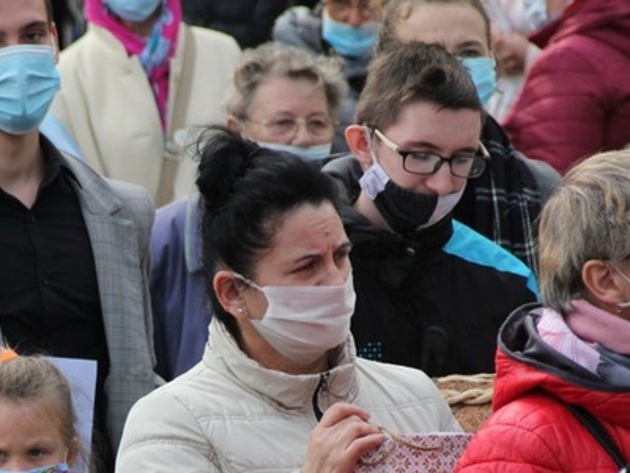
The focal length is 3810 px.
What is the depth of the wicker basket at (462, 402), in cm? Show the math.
Edge pixels: (470, 375), (470, 433)
Physical size ≈ 13.1 cm
Size in the image = 433 - 375 = 58 px
Distance = focal length × physical size / size in the image = 3810 × 13.1 / 58 = 860.5 cm
